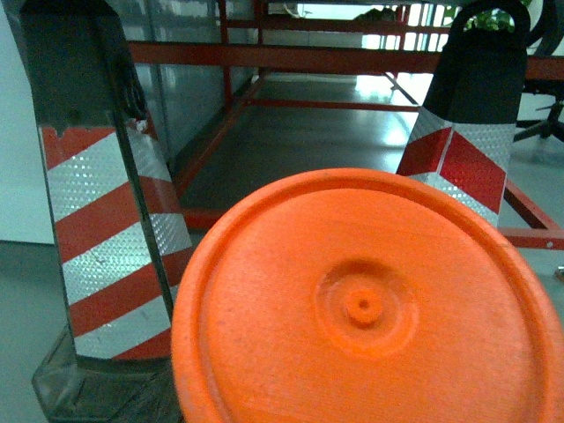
The depth of the large round orange disc @ x=365, y=303 is seven centimetres.
A string stretched from the surface at x=162, y=274 to the surface at x=370, y=368 would measure fifty-four centimetres.
The range from the camera to the surface at x=122, y=115 is forty-six centimetres.
The distance separating the large round orange disc @ x=365, y=303 and the surface at x=406, y=166 is roughly fifty-six centimetres.
Measured point to point, the surface at x=122, y=115 and the surface at x=107, y=175 are eight centimetres apart.
The surface at x=107, y=175 has a depth from the camera of forty-eight centimetres.
Relative to the camera, the surface at x=104, y=286 sits at a depth of fifty-six centimetres.
